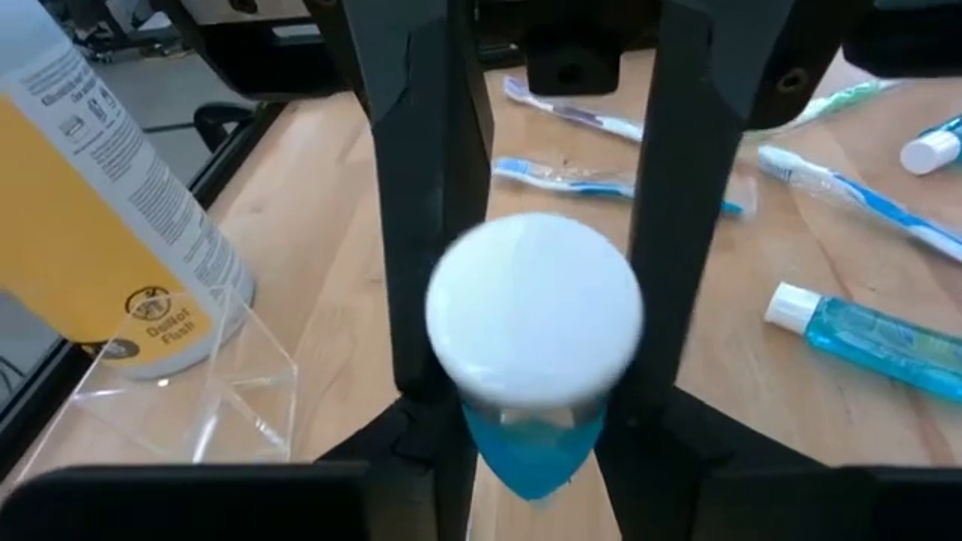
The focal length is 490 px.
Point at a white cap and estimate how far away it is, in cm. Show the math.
Pixel: (532, 310)
Opposite edges: (426, 311), (642, 311)
Apparent size = 642 - 426 = 216 px
True size ≈ 2.5 cm
Depth = focal length * true size / apparent size = 490 * 2.5 / 216 = 5.7 cm
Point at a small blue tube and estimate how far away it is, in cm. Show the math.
Pixel: (896, 347)
Opposite edges: (860, 366), (879, 313)
Apparent size = sqrt((879 - 860)^2 + (366 - 313)^2) = 56 px
True size ≈ 2.7 cm
Depth = focal length * true size / apparent size = 490 * 2.7 / 56 = 23.6 cm
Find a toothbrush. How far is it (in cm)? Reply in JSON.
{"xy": [783, 164], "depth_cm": 33.6}
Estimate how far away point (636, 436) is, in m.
0.076
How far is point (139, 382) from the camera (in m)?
0.321
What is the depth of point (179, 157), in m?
2.425
